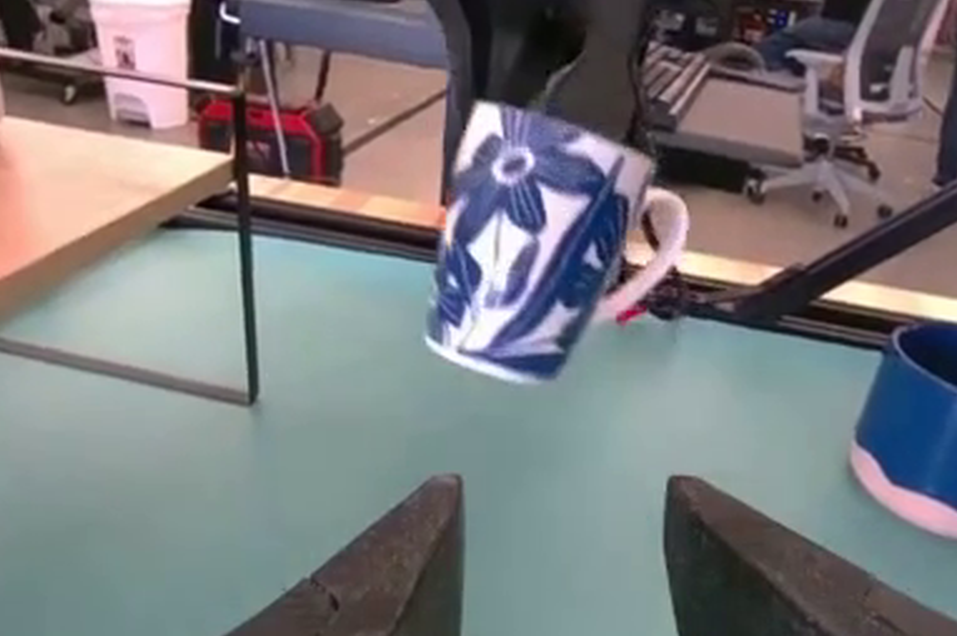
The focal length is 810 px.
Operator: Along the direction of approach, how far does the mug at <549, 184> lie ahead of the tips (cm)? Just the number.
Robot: 23.6
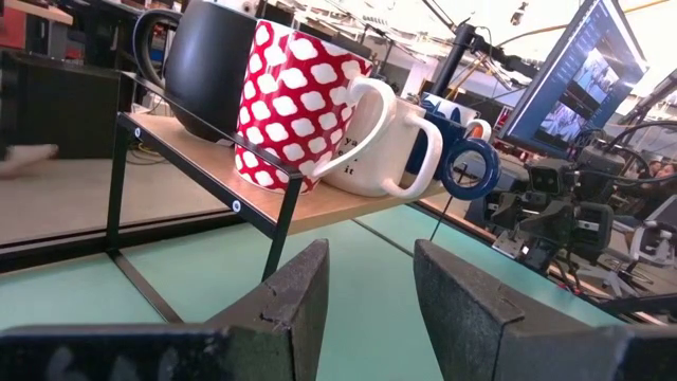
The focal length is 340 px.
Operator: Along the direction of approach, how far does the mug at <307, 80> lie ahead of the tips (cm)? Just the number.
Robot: 12.3
